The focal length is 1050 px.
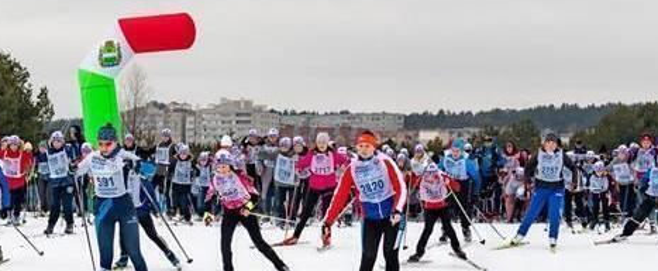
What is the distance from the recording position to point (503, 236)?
18532 mm

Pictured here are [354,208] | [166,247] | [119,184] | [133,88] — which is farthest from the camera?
[133,88]

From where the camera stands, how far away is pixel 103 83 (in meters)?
23.6

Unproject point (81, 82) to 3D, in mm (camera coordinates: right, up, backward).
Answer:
(-5588, 1190, -23750)

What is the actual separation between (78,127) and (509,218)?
9797mm

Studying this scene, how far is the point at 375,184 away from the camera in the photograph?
9721 millimetres

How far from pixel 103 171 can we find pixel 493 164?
15.4 metres

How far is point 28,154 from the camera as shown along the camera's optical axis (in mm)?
21816

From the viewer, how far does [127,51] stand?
23863 millimetres

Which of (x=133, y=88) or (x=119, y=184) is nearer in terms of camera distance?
(x=119, y=184)

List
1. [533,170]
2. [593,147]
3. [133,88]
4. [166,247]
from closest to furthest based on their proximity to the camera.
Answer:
[166,247] → [533,170] → [133,88] → [593,147]

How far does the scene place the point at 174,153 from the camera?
22.8 m

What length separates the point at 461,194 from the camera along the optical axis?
2012cm

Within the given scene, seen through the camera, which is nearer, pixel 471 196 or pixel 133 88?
pixel 471 196

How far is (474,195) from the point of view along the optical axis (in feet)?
76.3

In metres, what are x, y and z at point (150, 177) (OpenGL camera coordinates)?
(-3.60, -0.84, -21.16)

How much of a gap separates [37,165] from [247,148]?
6.23 m

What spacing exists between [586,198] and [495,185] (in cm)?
300

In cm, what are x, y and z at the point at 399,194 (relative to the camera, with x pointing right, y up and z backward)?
(65, -54, -963)

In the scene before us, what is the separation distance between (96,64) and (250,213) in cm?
1300

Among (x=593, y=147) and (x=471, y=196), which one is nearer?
(x=471, y=196)

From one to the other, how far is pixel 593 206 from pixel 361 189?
38.5 feet

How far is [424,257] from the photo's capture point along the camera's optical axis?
1458 centimetres
